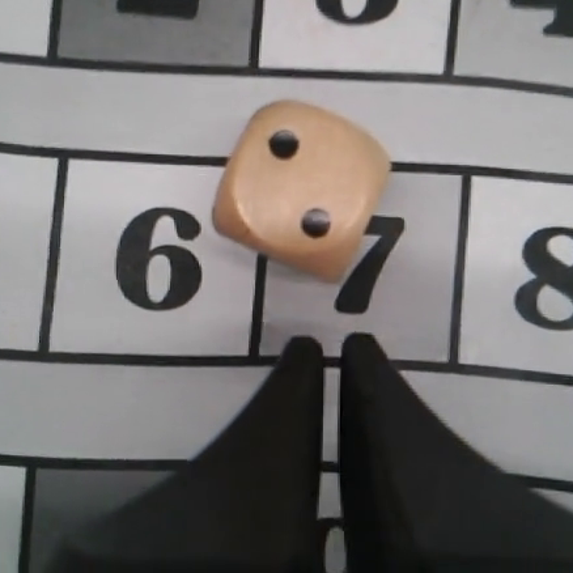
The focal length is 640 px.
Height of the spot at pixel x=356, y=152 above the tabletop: 2.7 centimetres
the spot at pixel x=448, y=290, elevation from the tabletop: 0.0 centimetres
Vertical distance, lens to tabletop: 14.7 centimetres
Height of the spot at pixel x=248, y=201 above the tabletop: 2.9 centimetres
